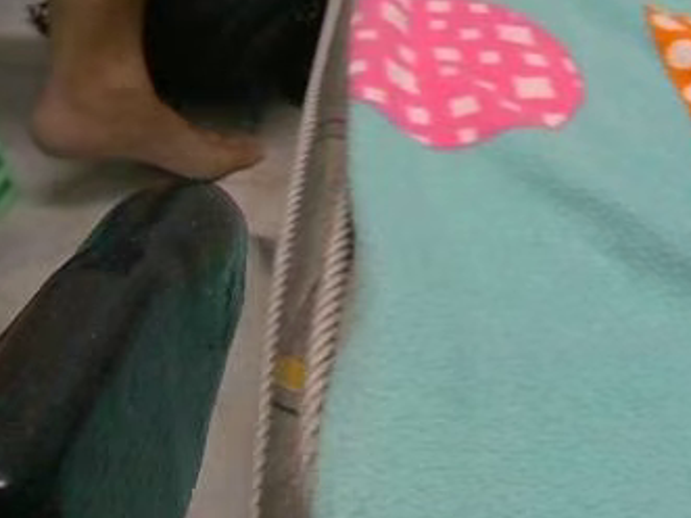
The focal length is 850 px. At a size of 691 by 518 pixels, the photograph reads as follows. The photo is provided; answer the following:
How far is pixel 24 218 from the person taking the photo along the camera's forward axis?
0.930m

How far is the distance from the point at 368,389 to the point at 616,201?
135mm

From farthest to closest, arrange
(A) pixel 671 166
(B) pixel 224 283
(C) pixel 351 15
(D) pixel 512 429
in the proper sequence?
(C) pixel 351 15, (A) pixel 671 166, (D) pixel 512 429, (B) pixel 224 283

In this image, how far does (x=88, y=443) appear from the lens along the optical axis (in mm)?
66

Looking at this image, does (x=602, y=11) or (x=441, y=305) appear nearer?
(x=441, y=305)

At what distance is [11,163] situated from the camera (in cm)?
97.9

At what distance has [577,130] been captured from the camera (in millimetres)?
363

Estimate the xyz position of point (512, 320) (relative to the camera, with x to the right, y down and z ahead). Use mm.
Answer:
(56, 20, 283)

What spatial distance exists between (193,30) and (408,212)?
64.3cm

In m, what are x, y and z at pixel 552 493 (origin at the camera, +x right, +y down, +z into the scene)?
(0.058, 0.065, 0.239)

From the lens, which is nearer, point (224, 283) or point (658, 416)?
point (224, 283)

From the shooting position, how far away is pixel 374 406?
25.8 cm

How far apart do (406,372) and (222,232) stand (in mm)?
176

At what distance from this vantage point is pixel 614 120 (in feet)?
1.213

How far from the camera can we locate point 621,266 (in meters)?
0.302

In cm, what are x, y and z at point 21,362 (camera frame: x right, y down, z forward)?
(-2.4, 0.7, 6.8)

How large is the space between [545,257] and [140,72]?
24.88 inches

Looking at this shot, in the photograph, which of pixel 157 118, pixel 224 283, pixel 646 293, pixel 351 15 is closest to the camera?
pixel 224 283

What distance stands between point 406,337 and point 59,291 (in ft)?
0.675

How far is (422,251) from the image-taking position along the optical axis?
0.304 m

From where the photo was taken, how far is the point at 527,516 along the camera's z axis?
235 millimetres

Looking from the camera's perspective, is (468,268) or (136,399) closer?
(136,399)

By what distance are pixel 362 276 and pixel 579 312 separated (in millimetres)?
75
